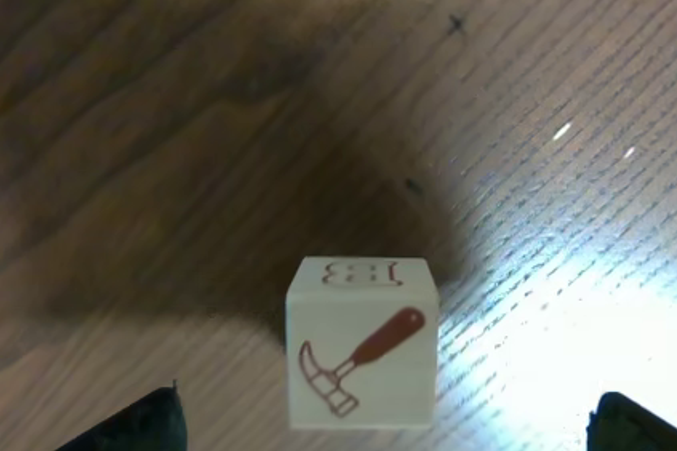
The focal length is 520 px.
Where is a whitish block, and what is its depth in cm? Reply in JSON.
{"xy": [360, 298], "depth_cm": 10.1}
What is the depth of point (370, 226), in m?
0.130
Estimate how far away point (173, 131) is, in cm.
12.4
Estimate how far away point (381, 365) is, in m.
0.104
